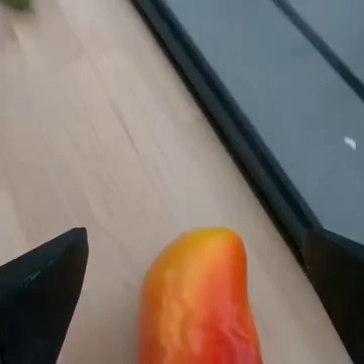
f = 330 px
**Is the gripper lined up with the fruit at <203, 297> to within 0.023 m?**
no

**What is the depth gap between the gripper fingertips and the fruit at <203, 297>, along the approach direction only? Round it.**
~3 cm

